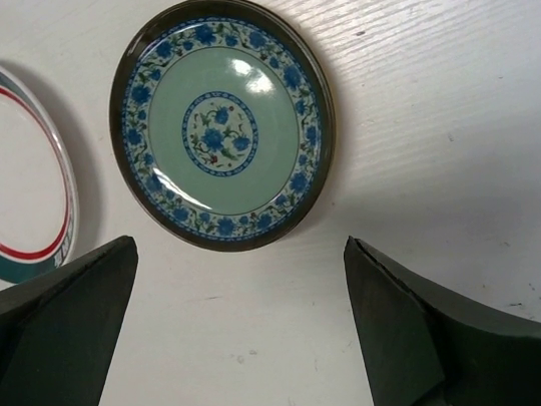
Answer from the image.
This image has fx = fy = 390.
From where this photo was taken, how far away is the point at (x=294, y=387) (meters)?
0.299m.

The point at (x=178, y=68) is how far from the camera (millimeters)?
244mm.

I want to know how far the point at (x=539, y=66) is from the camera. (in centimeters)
18.8cm.

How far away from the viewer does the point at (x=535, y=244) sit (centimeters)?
21.1cm.

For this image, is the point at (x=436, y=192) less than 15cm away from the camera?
No.

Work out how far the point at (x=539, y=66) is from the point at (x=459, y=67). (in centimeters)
3.4cm.

